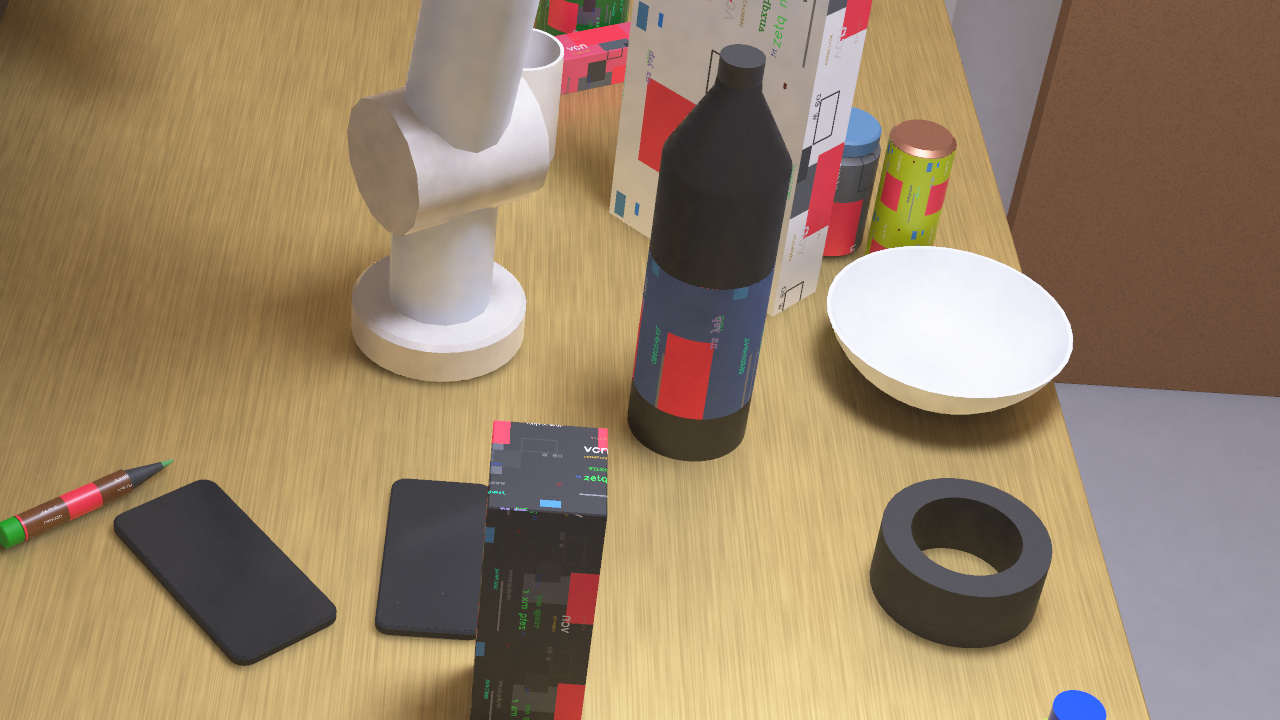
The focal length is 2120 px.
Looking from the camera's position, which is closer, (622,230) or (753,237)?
(753,237)

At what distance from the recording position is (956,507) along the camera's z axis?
145.8cm

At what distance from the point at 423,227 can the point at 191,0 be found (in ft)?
1.94

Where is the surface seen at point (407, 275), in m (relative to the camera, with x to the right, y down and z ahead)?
(-0.170, -0.062, 1.543)

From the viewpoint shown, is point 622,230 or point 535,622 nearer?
point 535,622

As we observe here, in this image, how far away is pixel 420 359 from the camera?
1.55 m

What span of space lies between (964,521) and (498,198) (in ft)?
1.31

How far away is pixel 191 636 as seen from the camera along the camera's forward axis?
134.3 cm

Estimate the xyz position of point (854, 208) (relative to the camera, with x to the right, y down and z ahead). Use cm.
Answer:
(17.3, -12.2, 171.1)

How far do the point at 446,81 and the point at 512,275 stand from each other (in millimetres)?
242

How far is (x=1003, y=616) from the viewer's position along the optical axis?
139.5 cm

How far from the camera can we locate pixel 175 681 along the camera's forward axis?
131.2 centimetres

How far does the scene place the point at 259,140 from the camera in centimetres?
179.1

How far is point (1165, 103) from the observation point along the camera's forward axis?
110.45 inches

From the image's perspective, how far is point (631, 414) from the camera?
1539 mm

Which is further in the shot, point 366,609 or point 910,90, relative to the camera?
point 910,90

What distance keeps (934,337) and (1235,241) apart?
1424mm
